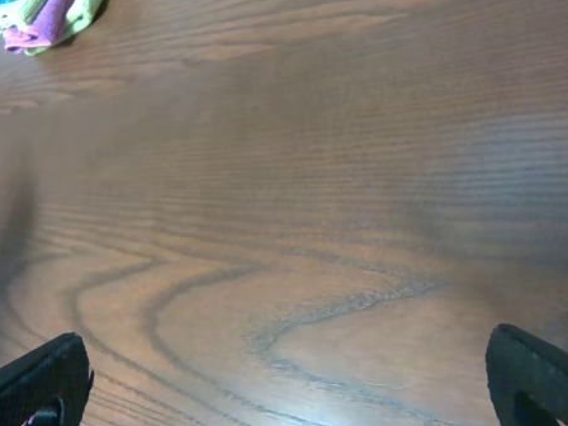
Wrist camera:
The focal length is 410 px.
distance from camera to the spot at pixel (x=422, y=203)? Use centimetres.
The spot at pixel (x=422, y=203) lies at roughly 22.4 centimetres from the camera.
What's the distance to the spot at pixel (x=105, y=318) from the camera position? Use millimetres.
The depth of the spot at pixel (x=105, y=318) is 310 millimetres.
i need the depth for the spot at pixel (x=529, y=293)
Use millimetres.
The camera sees the spot at pixel (x=529, y=293) at a depth of 185 millimetres.
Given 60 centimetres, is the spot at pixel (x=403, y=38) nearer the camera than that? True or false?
True.
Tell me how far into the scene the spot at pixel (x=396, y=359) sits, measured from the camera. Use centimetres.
The camera is separated from the spot at pixel (x=396, y=359) by 20.3 centimetres.
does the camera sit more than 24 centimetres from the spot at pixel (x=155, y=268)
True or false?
True.
